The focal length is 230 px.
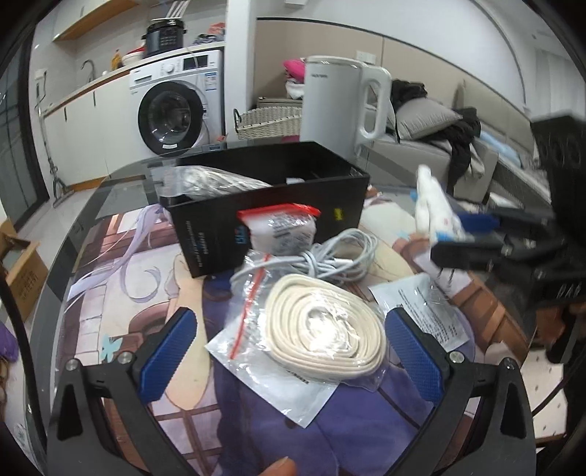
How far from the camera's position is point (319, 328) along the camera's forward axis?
132 mm

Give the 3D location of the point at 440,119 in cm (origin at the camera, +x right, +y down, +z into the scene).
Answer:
(93.1, -77.5, 102.2)

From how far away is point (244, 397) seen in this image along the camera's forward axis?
0.115 meters

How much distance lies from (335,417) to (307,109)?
50.4 cm

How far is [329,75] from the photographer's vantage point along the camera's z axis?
34.3cm

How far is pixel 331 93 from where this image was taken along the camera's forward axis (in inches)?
14.53

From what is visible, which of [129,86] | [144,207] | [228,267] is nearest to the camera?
[228,267]

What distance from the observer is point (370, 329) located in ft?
0.453

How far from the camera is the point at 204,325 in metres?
0.154

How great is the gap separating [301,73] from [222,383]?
1.625 meters

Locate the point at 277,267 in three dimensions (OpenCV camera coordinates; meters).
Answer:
(-0.010, 0.017, 0.156)

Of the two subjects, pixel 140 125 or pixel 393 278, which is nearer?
pixel 393 278

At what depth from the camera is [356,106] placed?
0.388 m

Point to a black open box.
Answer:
(264,187)

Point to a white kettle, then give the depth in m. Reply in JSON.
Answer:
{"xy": [341, 103], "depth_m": 0.379}

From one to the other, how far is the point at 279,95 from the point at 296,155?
1627 millimetres

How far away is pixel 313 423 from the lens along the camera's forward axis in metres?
0.104

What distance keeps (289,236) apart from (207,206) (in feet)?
0.208

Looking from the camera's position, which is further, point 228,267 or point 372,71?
point 372,71

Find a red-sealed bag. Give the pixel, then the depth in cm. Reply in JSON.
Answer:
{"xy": [282, 227], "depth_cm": 15.9}
